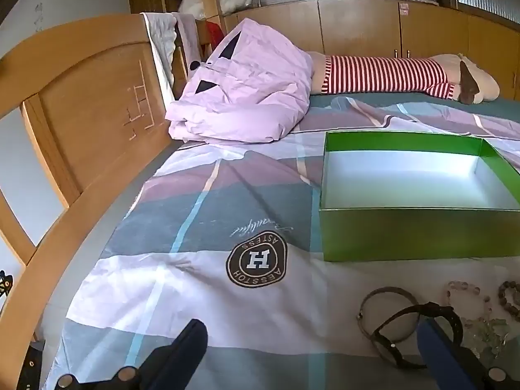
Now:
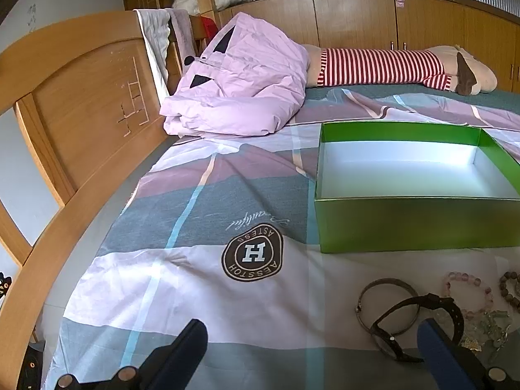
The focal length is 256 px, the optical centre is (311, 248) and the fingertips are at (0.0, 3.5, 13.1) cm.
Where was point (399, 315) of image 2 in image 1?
[399, 322]
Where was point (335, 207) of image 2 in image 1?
[339, 216]
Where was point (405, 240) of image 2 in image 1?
[406, 249]
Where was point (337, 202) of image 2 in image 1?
[340, 212]
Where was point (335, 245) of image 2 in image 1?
[338, 253]
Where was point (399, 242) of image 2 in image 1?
[401, 252]
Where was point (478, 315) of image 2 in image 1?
[477, 323]
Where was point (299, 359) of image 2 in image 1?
[301, 364]
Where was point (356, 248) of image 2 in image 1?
[359, 257]
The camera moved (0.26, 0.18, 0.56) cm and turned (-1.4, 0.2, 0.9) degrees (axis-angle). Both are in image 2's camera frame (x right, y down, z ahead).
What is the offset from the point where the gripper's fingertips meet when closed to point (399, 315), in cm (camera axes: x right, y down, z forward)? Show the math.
Match in image 1: (399, 322)
Lens distortion: small
With the camera's turn undone = (399, 322) rotated by (1.4, -0.2, -0.9) degrees = (399, 314)
Disparity in y = 314 - 315 = -1 px, too small to triangulate
Depth ~ 21.5 cm
Right of the camera ~ 7.9 cm
Down from the camera ~ 6.0 cm
From the fingertips = (right, down, depth) - fingertips = (7.9, 6.0, 21.5) - (0.0, 3.5, 13.1) = (7.9, 2.5, 8.4) cm
Would the fingertips close on that exact spot? no
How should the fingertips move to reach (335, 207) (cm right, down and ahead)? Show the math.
Match in image 1: (339, 216)
Lens distortion: small
With the camera's turn undone = (339, 216) rotated by (1.4, -0.2, -0.9) degrees = (338, 209)
Disparity in x = 338 - 335 = 3 px, too small to triangulate
Depth ~ 22.8 cm
Right of the camera = (x - centre x) * depth / focal length = (335 - 311) * 22.8 / 256 = 2.1 cm
Down from the camera = (y - centre y) * depth / focal length = (207 - 248) * 22.8 / 256 = -3.7 cm
From the fingertips = (right, down, depth) - fingertips = (2.1, -3.7, 22.8) - (0.0, 3.5, 13.1) = (2.1, -7.2, 9.7) cm
Would the fingertips close on that exact spot? no
